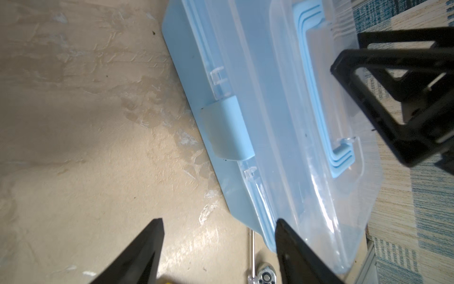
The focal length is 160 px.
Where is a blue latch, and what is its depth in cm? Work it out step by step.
Position in the image: (226, 130)
Endpoints: (216, 101), (235, 160)
Span in the image = sqrt((235 - 216)^2 + (160 - 101)^2) = 62 px
True span: about 4.5 cm
Depth = focal length * true span / span in the image = 160 * 4.5 / 62 = 11.6 cm
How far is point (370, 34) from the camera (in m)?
0.145
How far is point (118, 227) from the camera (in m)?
0.148
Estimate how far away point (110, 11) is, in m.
0.154
